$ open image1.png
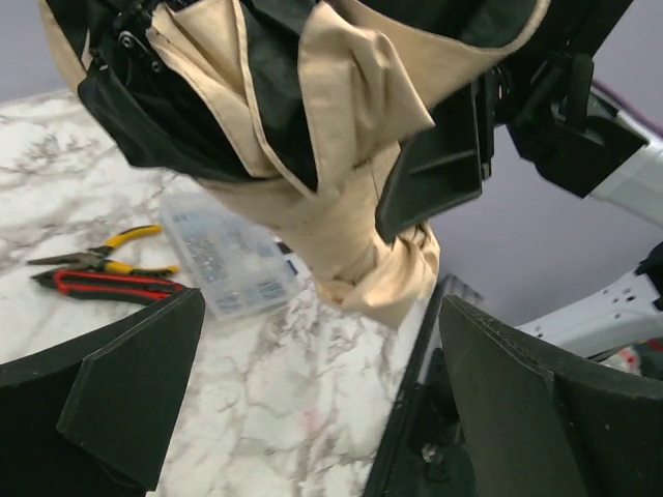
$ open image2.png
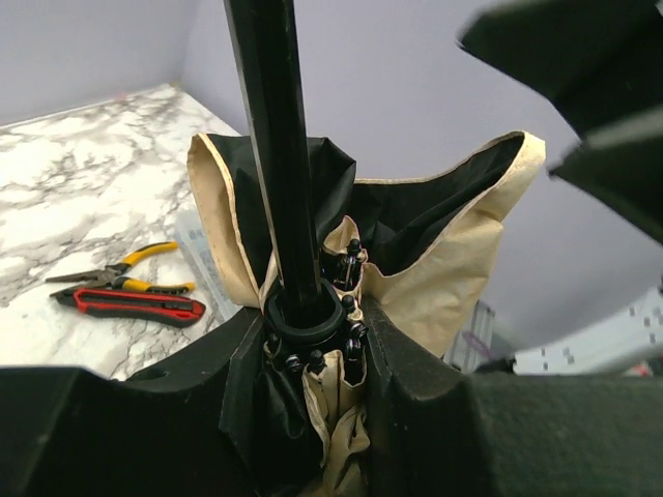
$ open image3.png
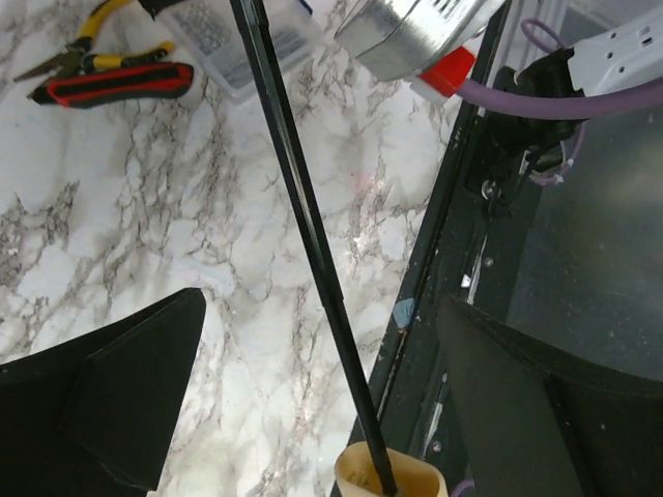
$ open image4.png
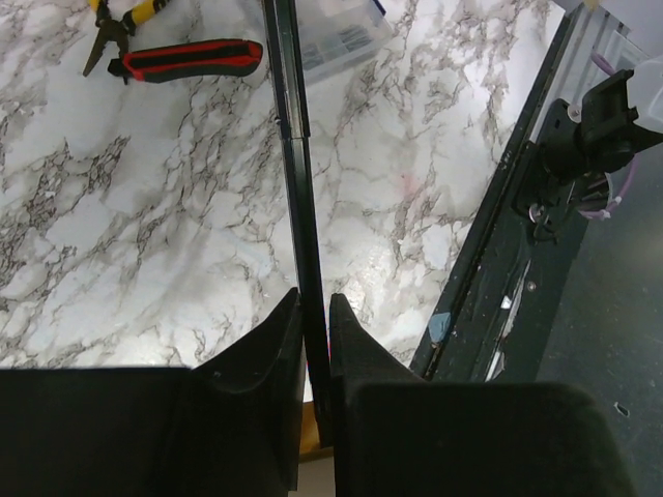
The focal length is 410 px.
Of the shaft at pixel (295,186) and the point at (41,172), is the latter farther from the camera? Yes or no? yes
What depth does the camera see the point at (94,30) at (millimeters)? 419
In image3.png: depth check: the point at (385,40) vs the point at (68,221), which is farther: point at (68,221)
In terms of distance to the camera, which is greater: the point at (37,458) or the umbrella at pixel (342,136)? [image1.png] umbrella at pixel (342,136)
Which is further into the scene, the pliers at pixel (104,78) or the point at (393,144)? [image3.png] point at (393,144)
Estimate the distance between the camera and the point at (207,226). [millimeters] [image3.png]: 451
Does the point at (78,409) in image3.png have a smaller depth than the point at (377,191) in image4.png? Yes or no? yes
